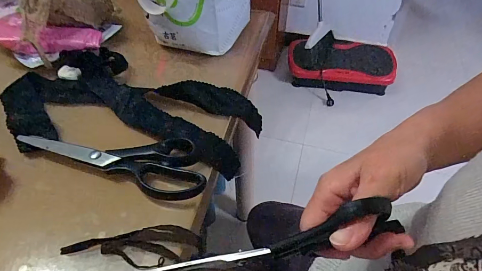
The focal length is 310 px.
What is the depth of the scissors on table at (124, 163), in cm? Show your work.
Edges: (17, 141), (193, 145)
Physical size ≈ 18.8 cm
Apparent size = √((193 - 17)² + (145 - 141)²) = 176 px
Depth = focal length × physical size / apparent size = 310 × 18.8 / 176 = 33.1 cm
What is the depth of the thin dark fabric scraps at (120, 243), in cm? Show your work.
Edges: (62, 254), (189, 229)
Physical size ≈ 11.1 cm
Apparent size = √((189 - 62)² + (254 - 229)²) = 129 px
Depth = focal length × physical size / apparent size = 310 × 11.1 / 129 = 26.7 cm
